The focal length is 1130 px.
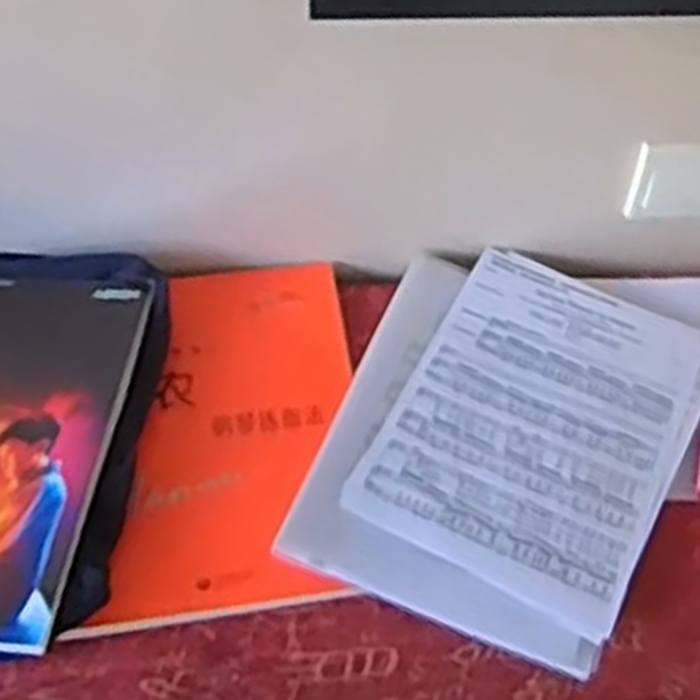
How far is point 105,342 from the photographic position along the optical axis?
0.893 metres

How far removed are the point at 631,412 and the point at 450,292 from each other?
0.180 metres

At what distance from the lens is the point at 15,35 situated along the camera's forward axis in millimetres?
929

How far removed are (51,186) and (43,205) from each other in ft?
0.060

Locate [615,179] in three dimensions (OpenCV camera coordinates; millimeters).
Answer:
(237, -151, 982)

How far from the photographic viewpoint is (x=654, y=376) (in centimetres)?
92.4

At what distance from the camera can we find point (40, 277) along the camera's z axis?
0.944 m

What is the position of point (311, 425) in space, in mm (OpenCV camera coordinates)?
(-29, 56, 903)

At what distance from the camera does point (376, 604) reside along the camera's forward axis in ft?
2.674

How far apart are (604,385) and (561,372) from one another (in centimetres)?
3.6

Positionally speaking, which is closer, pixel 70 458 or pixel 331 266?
pixel 70 458

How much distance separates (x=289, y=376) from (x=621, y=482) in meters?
0.274

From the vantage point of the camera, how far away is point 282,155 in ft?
3.292

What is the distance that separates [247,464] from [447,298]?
0.218 metres

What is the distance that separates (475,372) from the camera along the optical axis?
0.916m

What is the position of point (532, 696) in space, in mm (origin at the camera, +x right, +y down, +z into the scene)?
(141, 260, 901)

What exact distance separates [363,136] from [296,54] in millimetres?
93

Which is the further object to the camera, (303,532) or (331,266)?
(331,266)

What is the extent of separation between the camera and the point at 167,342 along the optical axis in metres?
0.924

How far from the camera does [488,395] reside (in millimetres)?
905
